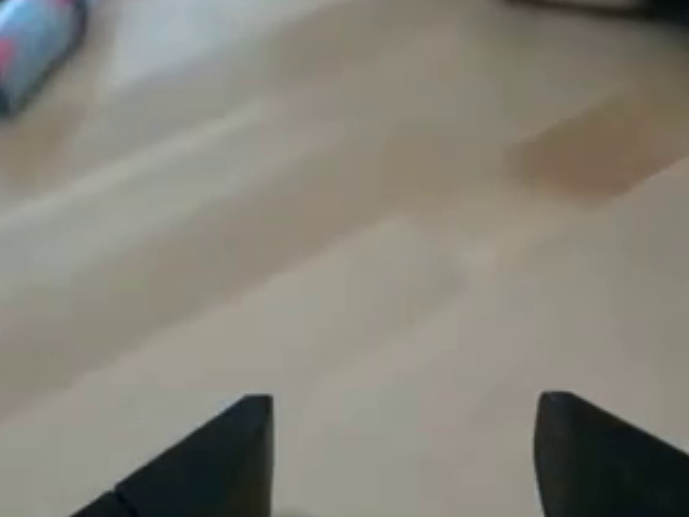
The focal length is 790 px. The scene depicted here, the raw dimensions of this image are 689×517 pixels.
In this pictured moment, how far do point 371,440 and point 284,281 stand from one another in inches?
2.87

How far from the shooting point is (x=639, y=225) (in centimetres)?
32.9

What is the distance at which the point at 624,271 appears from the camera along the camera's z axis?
1.025ft

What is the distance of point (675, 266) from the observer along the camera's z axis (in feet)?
1.037

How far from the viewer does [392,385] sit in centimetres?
27.2

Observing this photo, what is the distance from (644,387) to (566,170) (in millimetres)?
109

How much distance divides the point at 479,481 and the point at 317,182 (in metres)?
0.143

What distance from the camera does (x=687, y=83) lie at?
1.290 ft

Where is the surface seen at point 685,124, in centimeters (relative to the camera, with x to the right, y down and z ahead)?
(15.8, -6.2, 37.3)

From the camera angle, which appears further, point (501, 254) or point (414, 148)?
point (414, 148)

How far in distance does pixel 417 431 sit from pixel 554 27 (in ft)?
0.818

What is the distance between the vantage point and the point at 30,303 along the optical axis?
0.284 m

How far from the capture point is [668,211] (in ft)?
1.102

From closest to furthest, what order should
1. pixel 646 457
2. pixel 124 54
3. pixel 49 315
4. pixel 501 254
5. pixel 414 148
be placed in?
pixel 646 457 < pixel 49 315 < pixel 501 254 < pixel 414 148 < pixel 124 54

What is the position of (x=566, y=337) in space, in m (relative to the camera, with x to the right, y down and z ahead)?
(0.081, 0.029, 0.291)

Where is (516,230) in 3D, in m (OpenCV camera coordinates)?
(0.069, -0.011, 0.323)

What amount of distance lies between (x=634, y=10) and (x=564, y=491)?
38.0 centimetres

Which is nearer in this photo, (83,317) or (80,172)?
(83,317)

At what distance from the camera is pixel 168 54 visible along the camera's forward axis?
38.3 centimetres

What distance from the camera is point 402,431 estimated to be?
0.858 feet

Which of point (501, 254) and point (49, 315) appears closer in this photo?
point (49, 315)

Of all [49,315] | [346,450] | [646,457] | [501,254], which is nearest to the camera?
[646,457]

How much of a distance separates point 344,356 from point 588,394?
0.086 meters
